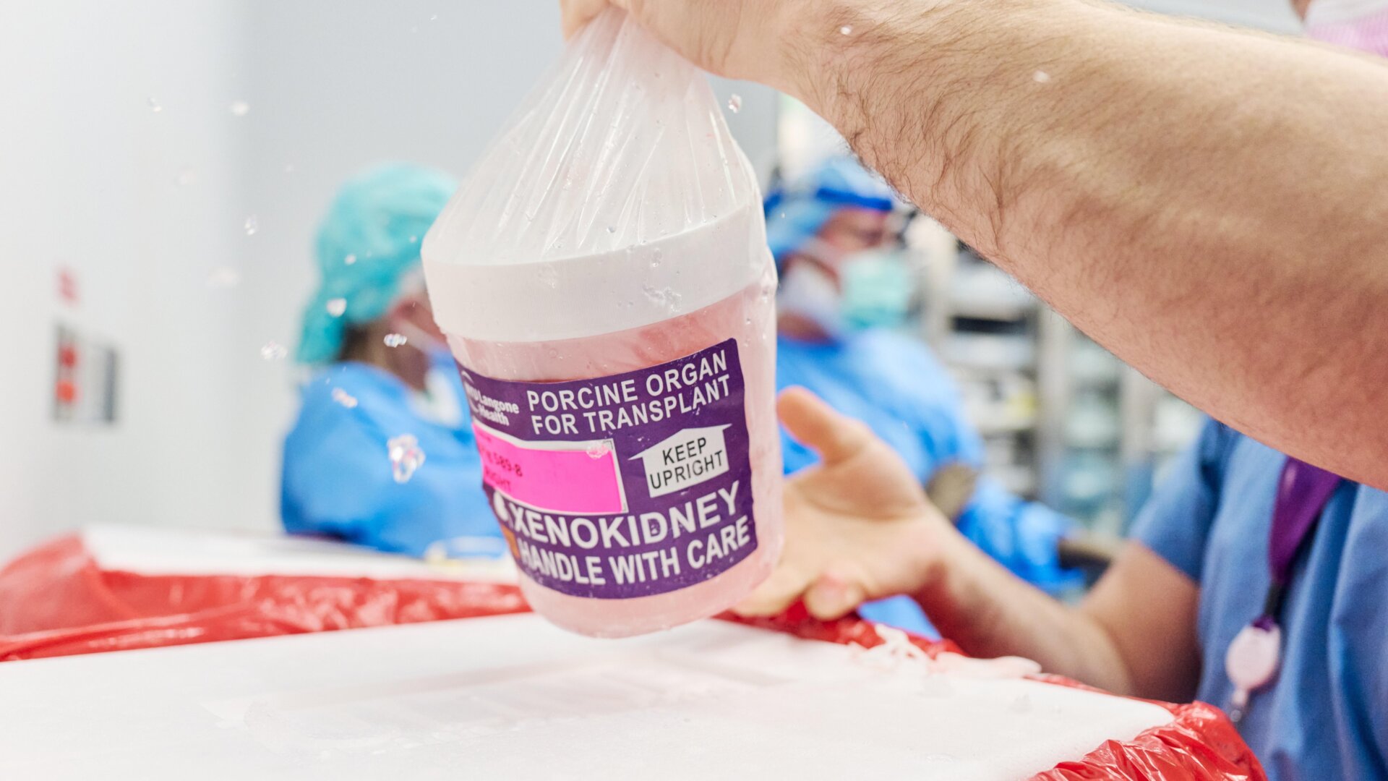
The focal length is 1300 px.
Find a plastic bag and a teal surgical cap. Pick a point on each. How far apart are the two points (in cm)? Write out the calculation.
Plastic bag: pixel (617, 338), depth ≈ 57.5 cm
Teal surgical cap: pixel (368, 250), depth ≈ 145.0 cm
Gap across the image ≈ 35.4 cm
Depth gap = 145.0 - 57.5 = 87.5 cm
Distance = √(gap across the image² + depth gap²) = √(35.4² + 87.5²) = 94.4 cm
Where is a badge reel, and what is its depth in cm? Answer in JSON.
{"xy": [1252, 662], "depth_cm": 77.0}
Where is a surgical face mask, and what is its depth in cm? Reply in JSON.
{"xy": [876, 289], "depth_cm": 183.5}
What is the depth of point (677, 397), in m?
0.582
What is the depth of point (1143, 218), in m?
0.515
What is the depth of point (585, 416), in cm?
57.8
